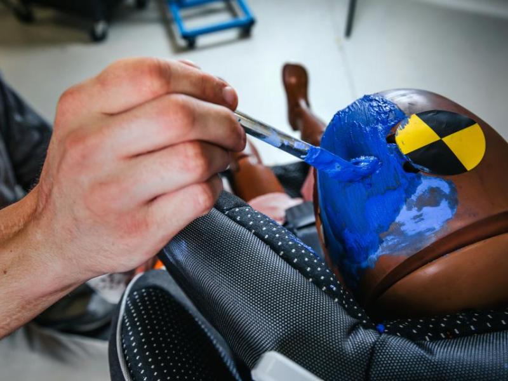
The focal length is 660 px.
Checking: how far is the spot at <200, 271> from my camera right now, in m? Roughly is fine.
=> 0.40
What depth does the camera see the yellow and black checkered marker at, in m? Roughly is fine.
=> 0.41
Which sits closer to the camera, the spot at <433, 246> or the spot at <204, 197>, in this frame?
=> spot at <204, 197>
